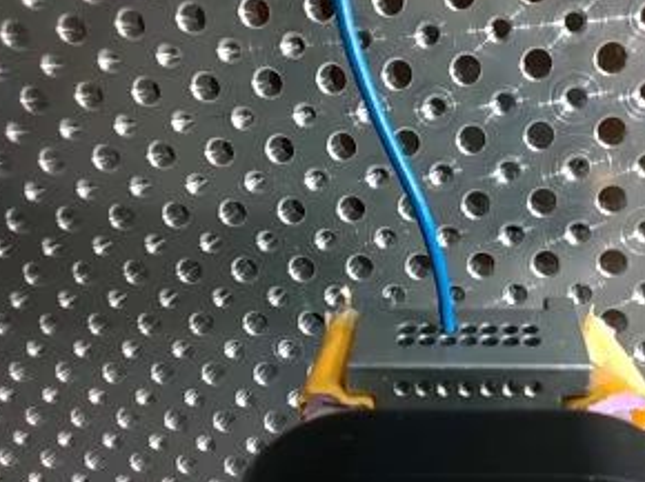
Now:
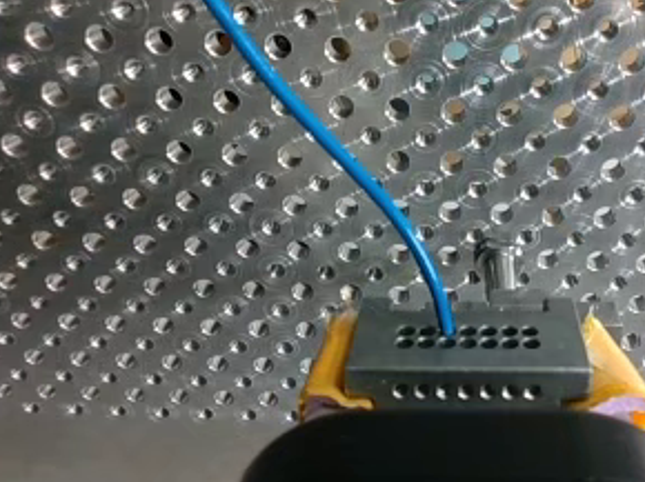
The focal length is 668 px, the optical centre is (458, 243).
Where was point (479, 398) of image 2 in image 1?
moved
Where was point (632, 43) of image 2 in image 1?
out of view
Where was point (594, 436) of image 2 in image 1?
on the gripper
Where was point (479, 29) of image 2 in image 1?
out of view
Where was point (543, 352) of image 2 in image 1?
moved
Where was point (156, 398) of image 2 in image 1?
out of view
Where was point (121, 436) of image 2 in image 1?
out of view
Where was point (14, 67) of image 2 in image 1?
out of view
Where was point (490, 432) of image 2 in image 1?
on the gripper
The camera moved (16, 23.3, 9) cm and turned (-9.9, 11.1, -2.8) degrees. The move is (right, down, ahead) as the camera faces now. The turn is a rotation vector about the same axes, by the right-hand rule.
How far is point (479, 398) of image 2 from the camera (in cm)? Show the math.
Match in image 1: it moved, so can't triangulate
Depth by eye ≈ 12.2 cm
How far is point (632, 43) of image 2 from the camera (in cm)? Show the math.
Match in image 1: out of view, so can't triangulate
Depth by eye ≈ 22.8 cm
